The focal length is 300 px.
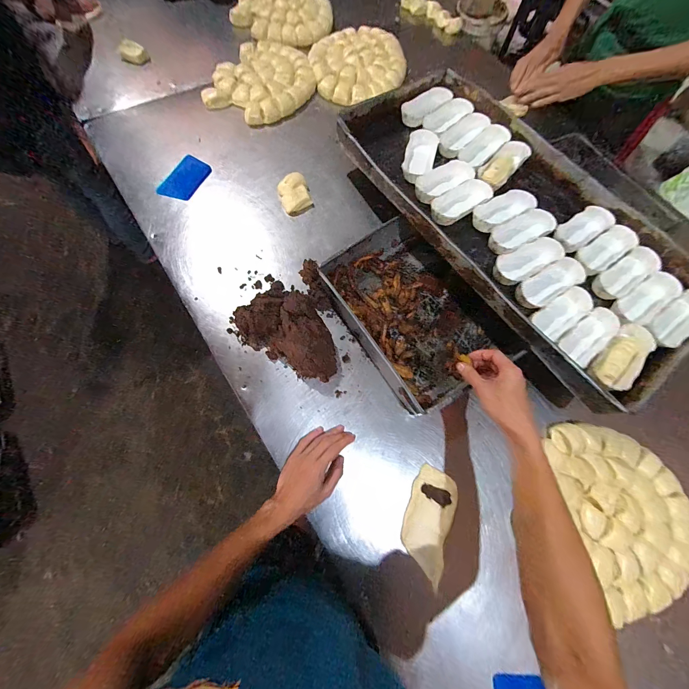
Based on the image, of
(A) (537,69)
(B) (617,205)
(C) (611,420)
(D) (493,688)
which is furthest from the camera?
(A) (537,69)

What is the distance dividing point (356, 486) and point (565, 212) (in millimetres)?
780

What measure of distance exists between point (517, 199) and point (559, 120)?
48.9 cm

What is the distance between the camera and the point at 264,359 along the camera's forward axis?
0.596m

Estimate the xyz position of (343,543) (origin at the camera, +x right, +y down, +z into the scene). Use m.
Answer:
(-0.002, 0.328, 0.498)

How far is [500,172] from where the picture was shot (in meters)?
0.716

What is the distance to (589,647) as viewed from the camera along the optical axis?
297 millimetres

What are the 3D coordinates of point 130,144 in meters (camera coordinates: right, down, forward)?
(-0.551, -0.516, 0.777)

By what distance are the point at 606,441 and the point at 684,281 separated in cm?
36.9

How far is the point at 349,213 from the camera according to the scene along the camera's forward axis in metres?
0.748

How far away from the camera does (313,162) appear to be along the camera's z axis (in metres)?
0.796

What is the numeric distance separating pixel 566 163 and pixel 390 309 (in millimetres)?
528

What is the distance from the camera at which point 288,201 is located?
0.732 meters

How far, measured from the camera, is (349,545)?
49.9 cm

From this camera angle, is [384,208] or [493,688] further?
[384,208]

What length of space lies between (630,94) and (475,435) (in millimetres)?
994

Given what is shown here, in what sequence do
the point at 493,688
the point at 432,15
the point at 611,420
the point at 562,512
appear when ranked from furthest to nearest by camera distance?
1. the point at 432,15
2. the point at 611,420
3. the point at 493,688
4. the point at 562,512

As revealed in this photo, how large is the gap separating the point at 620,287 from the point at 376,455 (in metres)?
0.611

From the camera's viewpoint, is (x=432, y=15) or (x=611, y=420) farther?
(x=432, y=15)

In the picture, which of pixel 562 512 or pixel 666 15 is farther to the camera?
pixel 666 15

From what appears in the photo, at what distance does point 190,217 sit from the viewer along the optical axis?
697 mm

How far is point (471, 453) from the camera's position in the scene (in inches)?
22.64

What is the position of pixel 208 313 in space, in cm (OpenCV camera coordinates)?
(-28.4, -6.4, 62.8)
